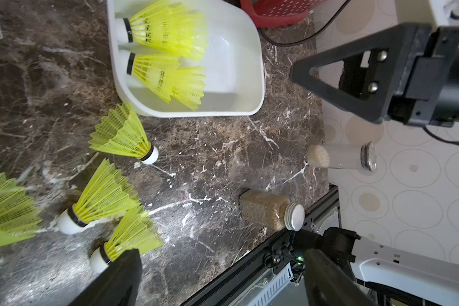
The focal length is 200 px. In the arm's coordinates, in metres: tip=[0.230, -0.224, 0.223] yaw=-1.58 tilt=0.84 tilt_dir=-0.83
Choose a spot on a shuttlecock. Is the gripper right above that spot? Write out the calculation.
Shuttlecock: at (109, 196)
Going straight down, the gripper lands at: (129, 203)
Gap right in the picture ≈ -0.018 m
Gap up in the picture ≈ 0.009 m
Picture right, in the arm's axes = (cos(yaw), sin(yaw)) = (cos(-1.58), sin(-1.58)) = (-0.009, -1.000)
Picture up, in the arm's axes = (-sin(yaw), cos(yaw)) = (1.000, -0.009)
Move = gap right × picture right + gap up × picture up = -0.018 × (-0.009, -1.000) + 0.009 × (1.000, -0.009) = (0.009, 0.018) m
Target = tip + move = (0.230, -0.224) + (0.009, 0.018) = (0.239, -0.206) m
Length of the move = √(0.009² + 0.018²) = 0.02012 m
Lined up (within 0.02 m)? 0.02012 ≥ 0.02, so no
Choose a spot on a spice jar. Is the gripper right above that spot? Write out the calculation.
Spice jar: at (266, 209)
Going straight down, the gripper lands at: (129, 203)
Gap right in the picture ≈ 0.224 m
Gap up in the picture ≈ -0.035 m
Picture right, in the arm's axes = (cos(yaw), sin(yaw)) = (cos(-1.58), sin(-1.58)) = (-0.009, -1.000)
Picture up, in the arm's axes = (-sin(yaw), cos(yaw)) = (1.000, -0.009)
Move = gap right × picture right + gap up × picture up = 0.224 × (-0.009, -1.000) + (-0.035) × (1.000, -0.009) = (-0.037, -0.224) m
Target = tip + move = (0.230, -0.224) + (-0.037, -0.224) = (0.193, -0.448) m
Length of the move = √((-0.037)² + (-0.224)²) = 0.227 m
Lined up (within 0.02 m)? 0.227 ≥ 0.02, so no
